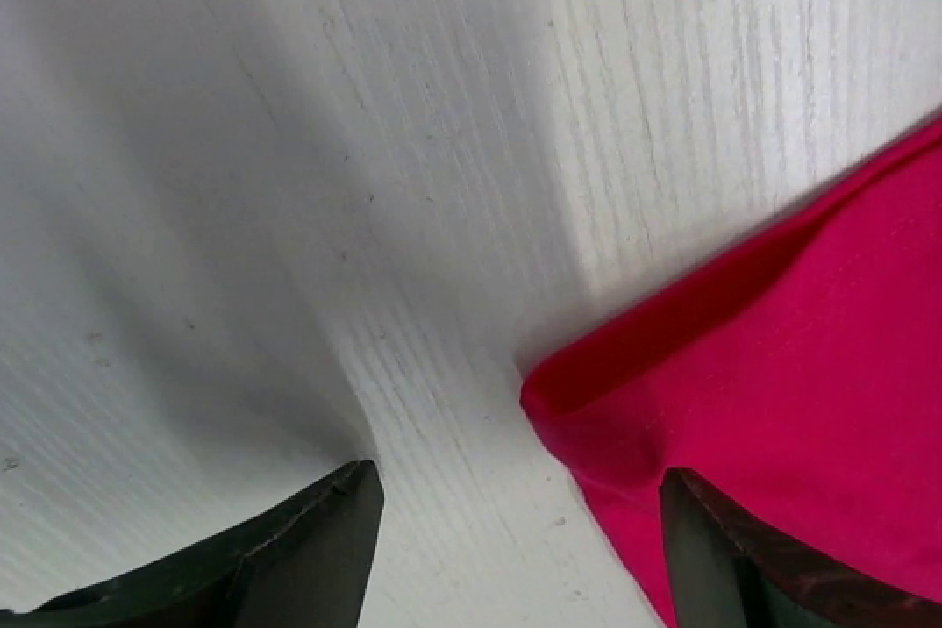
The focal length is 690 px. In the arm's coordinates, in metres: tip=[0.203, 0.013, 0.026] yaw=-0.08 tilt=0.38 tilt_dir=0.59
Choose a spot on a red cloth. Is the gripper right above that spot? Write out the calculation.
Red cloth: pixel (888, 372)
Spot straight below the gripper: (502, 442)
Gap right in the picture ≈ 0.101 m
Gap up in the picture ≈ 0.003 m
Picture right, in the arm's axes = (cos(yaw), sin(yaw)) = (cos(-0.08), sin(-0.08)) = (0.997, -0.080)
Picture up, in the arm's axes = (-sin(yaw), cos(yaw)) = (0.080, 0.997)
Move = gap right × picture right + gap up × picture up = 0.101 × (0.997, -0.080) + 0.003 × (0.080, 0.997) = (0.101, -0.005) m
Target = tip + move = (0.203, 0.013) + (0.101, -0.005) = (0.304, 0.008) m
Distance to move = √(0.101² + (-0.005)²) = 0.101 m
Lined up (within 0.02 m)? 0.101 ≥ 0.02, so no
